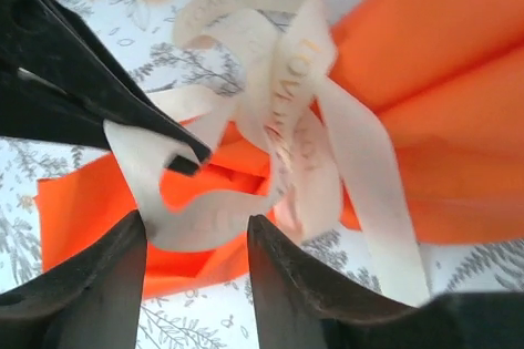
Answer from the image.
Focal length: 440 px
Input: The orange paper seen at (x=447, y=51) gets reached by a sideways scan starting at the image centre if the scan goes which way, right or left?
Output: right
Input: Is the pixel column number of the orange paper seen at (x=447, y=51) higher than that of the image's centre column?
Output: yes
